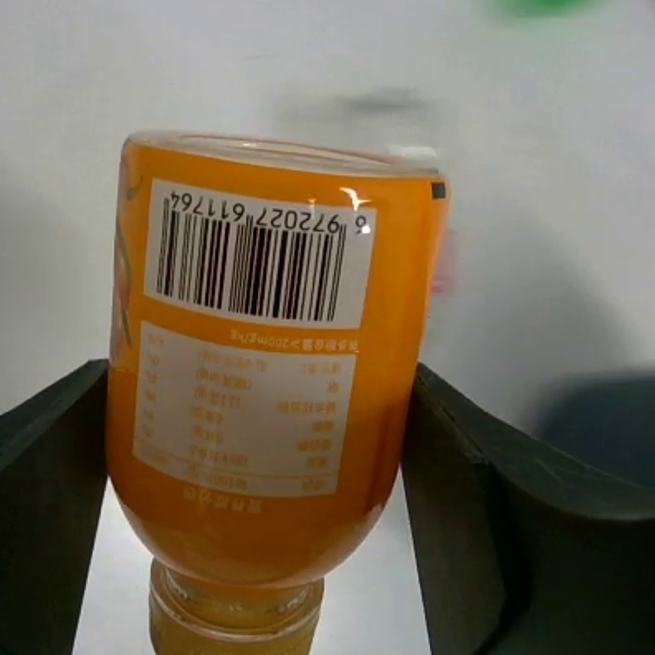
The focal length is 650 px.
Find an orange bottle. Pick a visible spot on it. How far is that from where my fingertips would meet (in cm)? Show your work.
Where the fingertips would meet: pixel (250, 374), depth ≈ 14.9 cm
Orange bottle: pixel (275, 263), depth ≈ 9.5 cm
Forward = object depth - fingertip depth = 9.5 - 14.9 = -5.4 cm
Right of the fingertips ≈ 0.6 cm
Down from the fingertips ≈ -2.3 cm
Distance = sqrt(forward^2 + right^2 + down^2) = sqrt((-5.4)^2 + 0.6^2 + (-2.3)^2) = 5.9 cm
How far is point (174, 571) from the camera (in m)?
0.12
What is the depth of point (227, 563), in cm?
10.8
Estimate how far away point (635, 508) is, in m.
0.06
